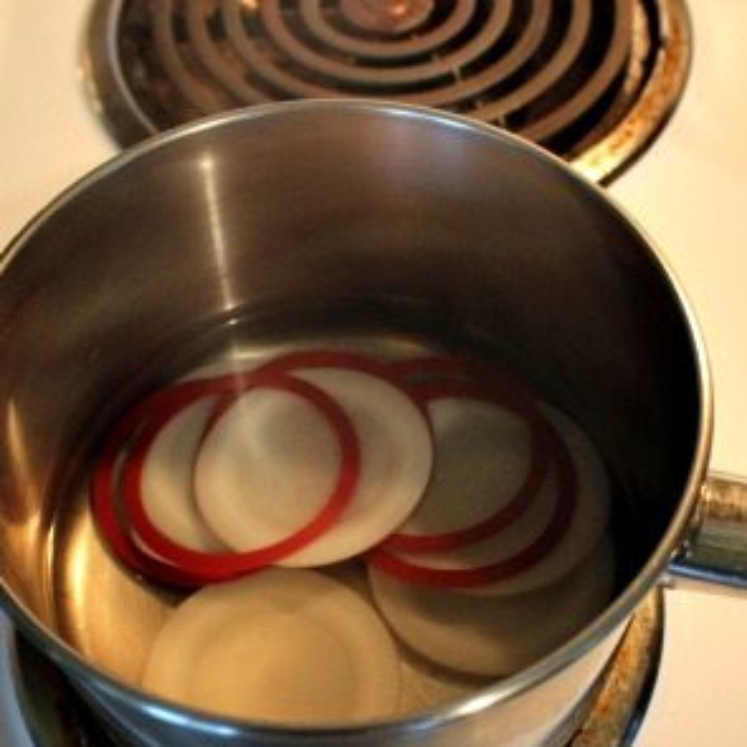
Looking at the picture, what's the actual width of the red rubber gasket ring seen at 226,398? Reply in plain English.
The red rubber gasket ring seen at 226,398 is approximately 6.9 cm in width.
What's the camera depth reading for the red rubber gasket ring seen at 226,398? Reply in plain English.
The distance between the lens and the red rubber gasket ring seen at 226,398 is 56.3 cm.
